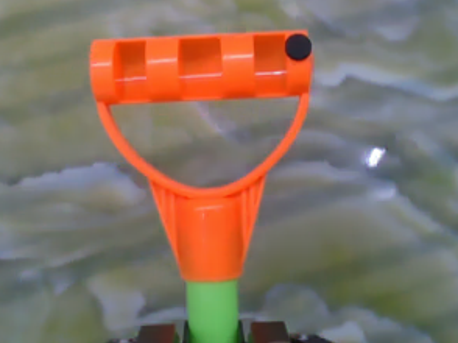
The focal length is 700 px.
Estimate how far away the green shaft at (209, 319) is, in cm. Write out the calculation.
Physical size ≈ 1.0 cm
Endpoints: (189, 320), (237, 318)
Apparent size = √((237 − 189)² + (320 − 318)²) = 48 px
Depth = focal length × physical size / apparent size = 700 × 1.0 / 48 = 14.6 cm
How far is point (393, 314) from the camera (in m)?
0.363
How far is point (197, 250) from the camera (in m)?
0.150
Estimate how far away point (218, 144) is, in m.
0.349
